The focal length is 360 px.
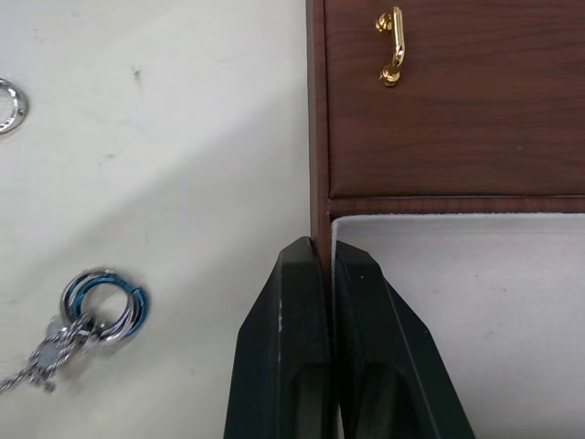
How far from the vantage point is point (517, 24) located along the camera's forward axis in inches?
3.79

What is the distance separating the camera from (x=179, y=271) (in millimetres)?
115

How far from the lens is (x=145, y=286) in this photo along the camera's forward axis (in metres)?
0.114

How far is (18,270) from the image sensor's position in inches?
4.47

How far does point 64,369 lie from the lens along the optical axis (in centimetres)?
10.8

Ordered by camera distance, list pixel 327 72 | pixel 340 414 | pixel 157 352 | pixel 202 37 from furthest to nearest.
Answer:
pixel 202 37, pixel 157 352, pixel 327 72, pixel 340 414

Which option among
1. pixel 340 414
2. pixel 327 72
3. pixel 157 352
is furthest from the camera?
pixel 157 352

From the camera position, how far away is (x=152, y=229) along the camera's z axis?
0.118 meters

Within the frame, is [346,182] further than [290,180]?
No

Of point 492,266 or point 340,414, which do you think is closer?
point 340,414

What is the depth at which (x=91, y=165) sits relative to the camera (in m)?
0.123

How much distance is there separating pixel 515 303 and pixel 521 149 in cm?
4.4

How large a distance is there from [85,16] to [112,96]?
0.037 metres

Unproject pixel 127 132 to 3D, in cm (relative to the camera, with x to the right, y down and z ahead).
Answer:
(-5.8, -3.1, 12.6)

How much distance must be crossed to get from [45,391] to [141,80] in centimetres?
10.7

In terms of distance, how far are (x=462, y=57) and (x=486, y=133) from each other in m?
0.022

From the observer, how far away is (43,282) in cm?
11.3

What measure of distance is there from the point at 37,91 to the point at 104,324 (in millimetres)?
88

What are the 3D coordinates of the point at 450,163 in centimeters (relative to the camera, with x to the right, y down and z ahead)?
(3.9, -1.4, 8.8)

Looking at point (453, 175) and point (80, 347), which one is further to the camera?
point (80, 347)

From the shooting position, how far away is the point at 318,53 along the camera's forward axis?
89 millimetres

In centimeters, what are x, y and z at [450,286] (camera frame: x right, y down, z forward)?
(4.6, 2.0, 10.1)

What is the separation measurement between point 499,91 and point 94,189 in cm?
12.8
